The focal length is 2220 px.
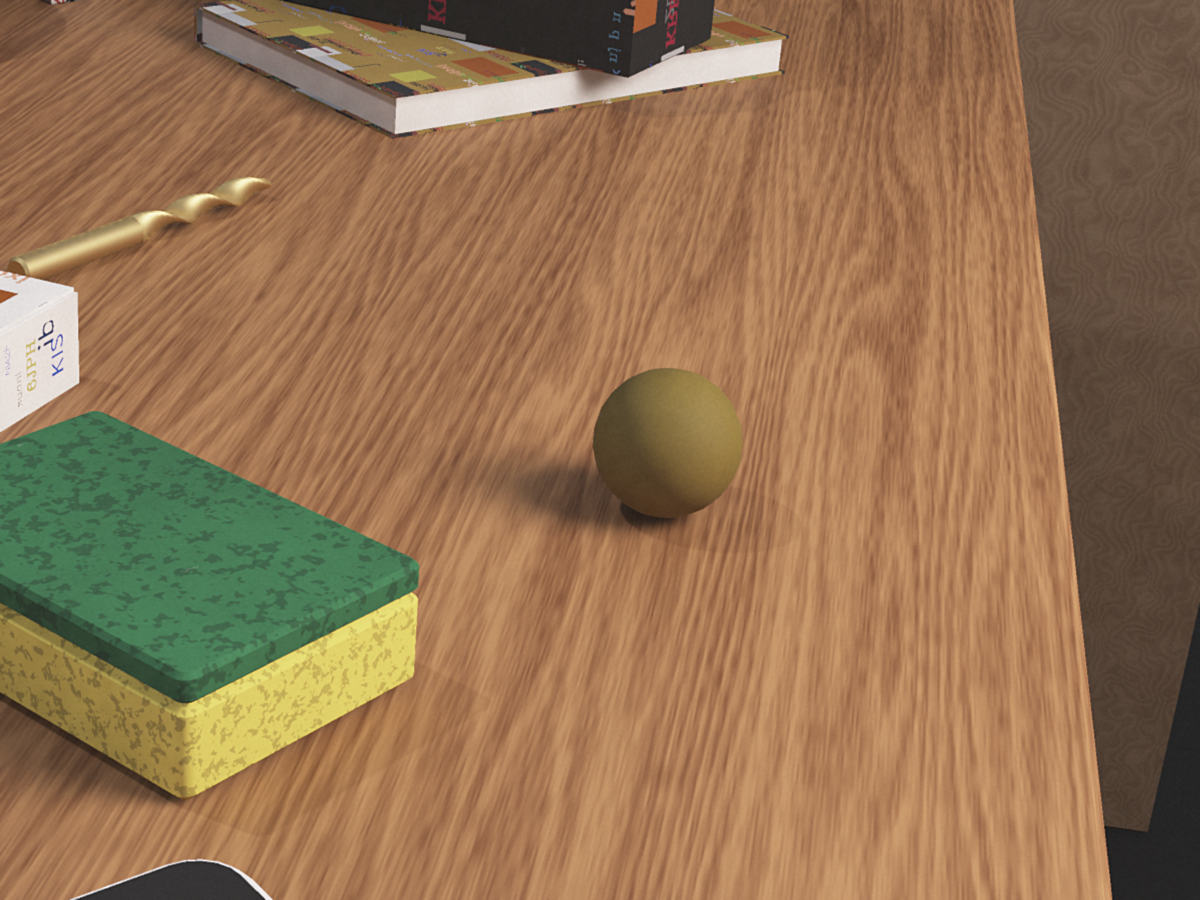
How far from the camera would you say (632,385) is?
46.9cm

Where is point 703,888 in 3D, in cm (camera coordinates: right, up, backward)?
(1.7, -7.1, -36.1)

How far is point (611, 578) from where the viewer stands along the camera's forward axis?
17.86 inches

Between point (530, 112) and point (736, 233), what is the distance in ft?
0.391

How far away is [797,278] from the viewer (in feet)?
2.034

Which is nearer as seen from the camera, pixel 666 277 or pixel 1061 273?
pixel 666 277

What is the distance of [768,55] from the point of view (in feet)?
2.636

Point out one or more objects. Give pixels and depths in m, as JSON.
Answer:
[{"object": "ball", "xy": [667, 442], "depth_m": 0.461}]

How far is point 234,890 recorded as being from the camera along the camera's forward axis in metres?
0.337

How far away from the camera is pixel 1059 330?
179.2cm

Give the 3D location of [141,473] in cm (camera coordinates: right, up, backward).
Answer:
(-8.7, -0.4, -42.2)

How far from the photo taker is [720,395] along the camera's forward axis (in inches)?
18.53

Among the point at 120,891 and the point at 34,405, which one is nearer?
the point at 120,891

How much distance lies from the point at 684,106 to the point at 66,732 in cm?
42.9

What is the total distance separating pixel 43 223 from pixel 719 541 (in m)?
0.240

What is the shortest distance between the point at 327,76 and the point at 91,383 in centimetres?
23.6

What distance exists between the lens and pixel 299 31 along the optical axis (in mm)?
756

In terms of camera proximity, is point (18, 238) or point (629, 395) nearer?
point (629, 395)
